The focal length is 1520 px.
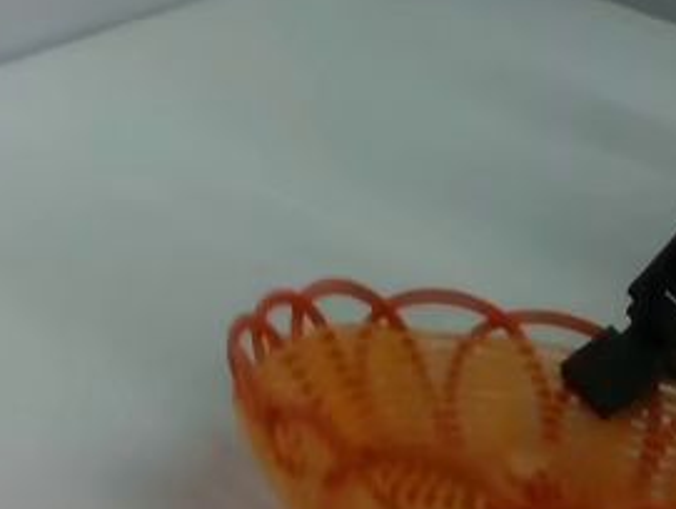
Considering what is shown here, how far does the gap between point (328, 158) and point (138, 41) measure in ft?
0.379

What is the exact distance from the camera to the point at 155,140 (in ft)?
1.822

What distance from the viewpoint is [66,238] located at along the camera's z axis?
47.5 cm

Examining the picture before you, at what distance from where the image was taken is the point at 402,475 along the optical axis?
0.299 m

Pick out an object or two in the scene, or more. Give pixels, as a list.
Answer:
- basket [527,500]

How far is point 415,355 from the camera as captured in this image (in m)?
0.385

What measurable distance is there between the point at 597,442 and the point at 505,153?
10.16 inches

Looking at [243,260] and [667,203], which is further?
[667,203]

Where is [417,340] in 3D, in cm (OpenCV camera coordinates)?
(2.0, 2.2, 38.7)

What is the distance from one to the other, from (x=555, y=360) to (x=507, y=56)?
0.365 metres

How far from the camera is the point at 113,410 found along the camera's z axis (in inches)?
15.65

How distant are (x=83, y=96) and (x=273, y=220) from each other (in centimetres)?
10.5

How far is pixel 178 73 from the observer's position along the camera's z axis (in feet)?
2.026

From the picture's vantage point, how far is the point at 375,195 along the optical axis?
555 mm

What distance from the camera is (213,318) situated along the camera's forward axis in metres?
0.453

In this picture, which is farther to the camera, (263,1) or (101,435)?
(263,1)

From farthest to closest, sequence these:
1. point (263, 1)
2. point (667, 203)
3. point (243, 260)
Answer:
point (263, 1) → point (667, 203) → point (243, 260)

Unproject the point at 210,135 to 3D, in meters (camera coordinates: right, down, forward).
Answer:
(-0.048, -0.045, 0.569)
